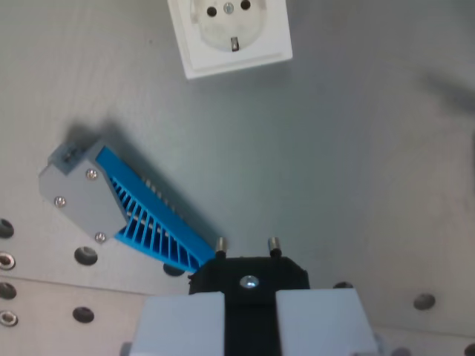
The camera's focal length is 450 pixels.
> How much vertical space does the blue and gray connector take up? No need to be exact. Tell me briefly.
The blue and gray connector stands 40 millimeters high.
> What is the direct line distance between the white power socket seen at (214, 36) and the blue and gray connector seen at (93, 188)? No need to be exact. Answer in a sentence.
The Euclidean distance from the white power socket seen at (214, 36) to the blue and gray connector seen at (93, 188) measures 121 millimeters.
